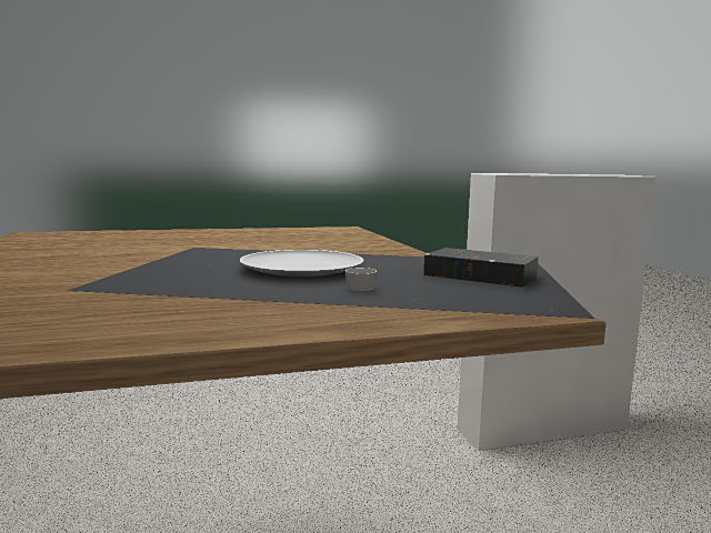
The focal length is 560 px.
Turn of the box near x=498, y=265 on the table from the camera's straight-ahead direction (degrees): 60
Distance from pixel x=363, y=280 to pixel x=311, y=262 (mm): 219
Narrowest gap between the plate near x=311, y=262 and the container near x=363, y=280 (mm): 42
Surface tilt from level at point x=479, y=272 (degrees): 90
